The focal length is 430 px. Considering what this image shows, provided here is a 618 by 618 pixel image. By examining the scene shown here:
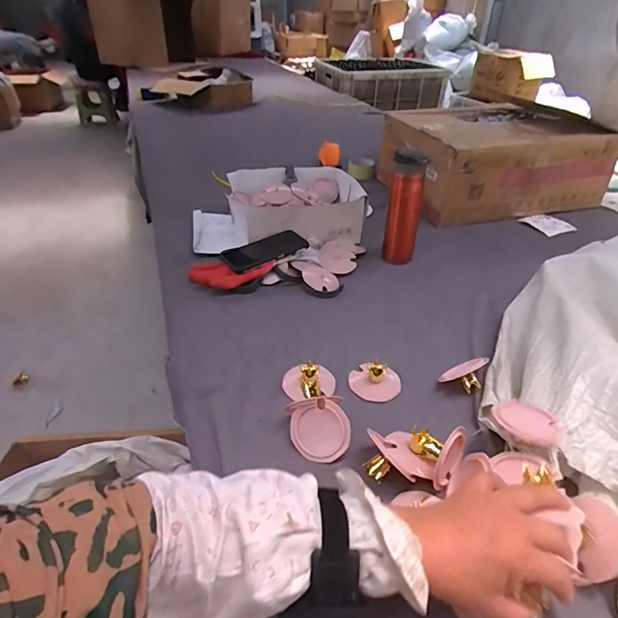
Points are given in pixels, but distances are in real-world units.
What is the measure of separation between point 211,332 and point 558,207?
1.00 metres

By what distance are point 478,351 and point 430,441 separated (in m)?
0.24

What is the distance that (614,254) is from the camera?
2.471ft

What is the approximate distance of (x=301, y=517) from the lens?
0.31 m

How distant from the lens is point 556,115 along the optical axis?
4.258 feet

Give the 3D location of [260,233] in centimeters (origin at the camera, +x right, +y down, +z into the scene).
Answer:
(-10.3, -16.2, 91.8)

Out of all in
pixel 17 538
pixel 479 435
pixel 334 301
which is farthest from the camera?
pixel 334 301

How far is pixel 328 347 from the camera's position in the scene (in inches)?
27.07

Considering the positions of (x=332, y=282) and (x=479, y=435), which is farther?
(x=332, y=282)

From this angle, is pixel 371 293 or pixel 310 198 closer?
pixel 371 293

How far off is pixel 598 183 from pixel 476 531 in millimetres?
1166

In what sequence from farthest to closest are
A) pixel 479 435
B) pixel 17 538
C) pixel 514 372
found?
pixel 514 372 > pixel 479 435 > pixel 17 538

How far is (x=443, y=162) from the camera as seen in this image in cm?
102.2

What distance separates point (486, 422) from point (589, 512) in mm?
150

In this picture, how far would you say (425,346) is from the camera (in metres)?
0.70

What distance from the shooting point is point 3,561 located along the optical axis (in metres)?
0.21

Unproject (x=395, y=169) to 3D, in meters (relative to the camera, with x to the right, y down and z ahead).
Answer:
(0.170, -0.273, 0.844)

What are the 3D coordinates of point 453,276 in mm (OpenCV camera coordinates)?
(286, -63, 850)

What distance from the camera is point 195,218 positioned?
3.316ft

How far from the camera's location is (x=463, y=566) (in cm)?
31.5

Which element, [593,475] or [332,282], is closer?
[593,475]

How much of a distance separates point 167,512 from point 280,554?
0.275 feet

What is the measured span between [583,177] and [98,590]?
4.346ft
